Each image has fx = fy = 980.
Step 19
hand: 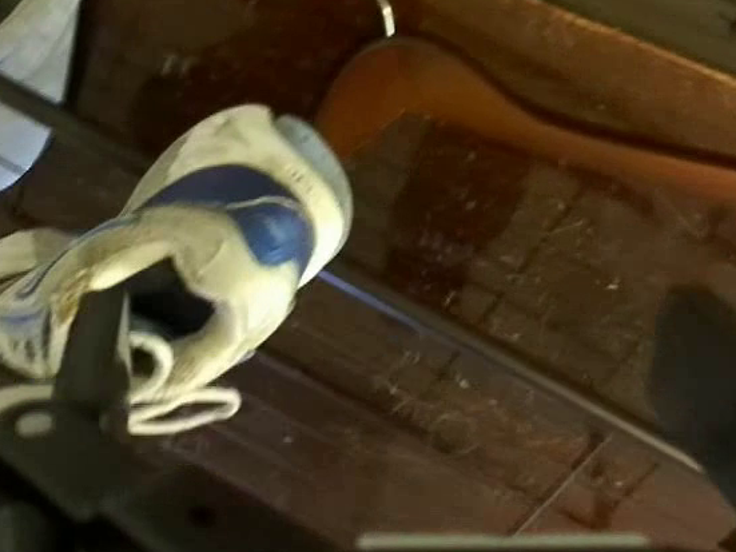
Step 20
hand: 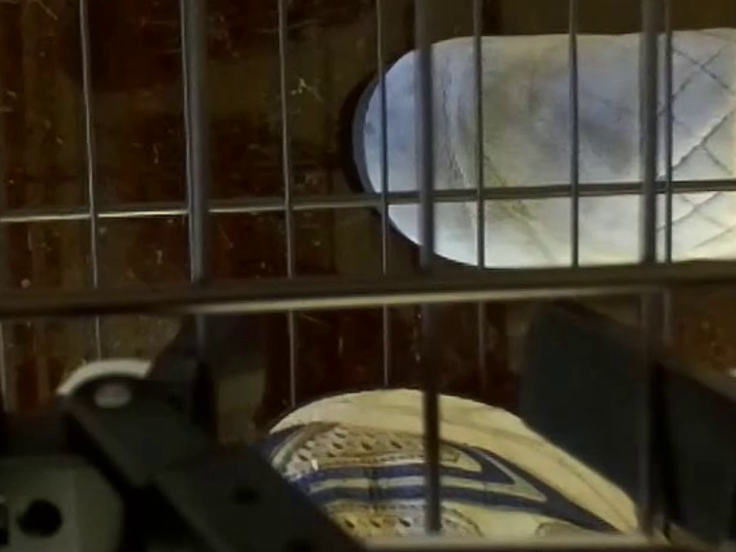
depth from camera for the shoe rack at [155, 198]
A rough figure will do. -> About 0.43 m
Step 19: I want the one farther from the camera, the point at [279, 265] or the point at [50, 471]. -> The point at [279, 265]
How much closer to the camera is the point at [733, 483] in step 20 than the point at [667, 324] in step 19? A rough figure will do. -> 0.06 m
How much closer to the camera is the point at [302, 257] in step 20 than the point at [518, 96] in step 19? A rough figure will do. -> 0.12 m
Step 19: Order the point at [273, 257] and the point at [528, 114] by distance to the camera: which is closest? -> The point at [273, 257]
